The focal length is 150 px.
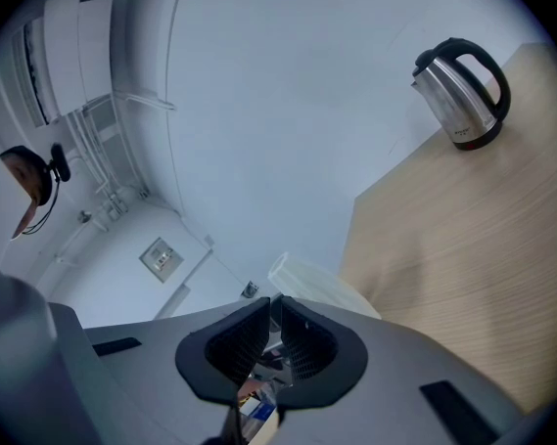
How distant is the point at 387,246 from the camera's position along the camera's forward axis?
30.3 centimetres

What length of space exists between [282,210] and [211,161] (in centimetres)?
59.1

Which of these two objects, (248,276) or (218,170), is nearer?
(218,170)

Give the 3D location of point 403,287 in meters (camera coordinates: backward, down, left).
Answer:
(-0.203, 0.111, -0.220)

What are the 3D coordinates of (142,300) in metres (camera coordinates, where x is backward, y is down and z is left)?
(-1.382, 1.037, 1.798)

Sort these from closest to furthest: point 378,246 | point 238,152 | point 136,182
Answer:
point 378,246 < point 238,152 < point 136,182

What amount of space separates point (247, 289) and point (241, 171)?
6.022 ft

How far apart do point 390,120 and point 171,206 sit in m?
2.62

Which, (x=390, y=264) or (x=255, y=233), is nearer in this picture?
(x=390, y=264)

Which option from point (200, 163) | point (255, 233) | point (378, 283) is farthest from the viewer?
point (255, 233)

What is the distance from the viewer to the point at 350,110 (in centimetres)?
42.1

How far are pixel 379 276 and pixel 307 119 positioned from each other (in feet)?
1.90

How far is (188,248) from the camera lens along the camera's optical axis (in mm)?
1942

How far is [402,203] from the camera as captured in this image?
1.099ft

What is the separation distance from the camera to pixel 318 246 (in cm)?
100.7

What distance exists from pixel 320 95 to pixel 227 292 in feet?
7.54

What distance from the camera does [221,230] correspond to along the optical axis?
1.59m

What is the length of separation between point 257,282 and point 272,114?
7.359 feet

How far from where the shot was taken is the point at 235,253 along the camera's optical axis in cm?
191.9

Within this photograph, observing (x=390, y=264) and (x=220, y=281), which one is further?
(x=220, y=281)

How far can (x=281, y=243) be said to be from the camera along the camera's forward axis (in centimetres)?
119.5

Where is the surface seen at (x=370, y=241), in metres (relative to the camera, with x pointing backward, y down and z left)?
(-0.372, 0.050, -0.253)

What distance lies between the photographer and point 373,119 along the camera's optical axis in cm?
40.6
